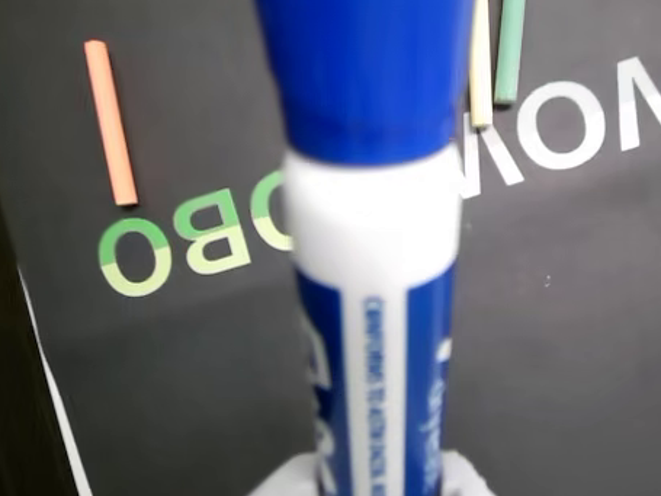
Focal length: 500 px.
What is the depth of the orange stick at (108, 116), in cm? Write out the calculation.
Real size ~ 8.0 cm
Endpoints: (93, 41), (126, 204)
Size in the image = sqrt((126 - 93)**2 + (204 - 41)**2) = 166 px
Depth = focal length * real size / size in the image = 500 * 8.0 / 166 = 24.1 cm
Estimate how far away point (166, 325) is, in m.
0.257
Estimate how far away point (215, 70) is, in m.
0.248
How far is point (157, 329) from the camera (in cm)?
25.7
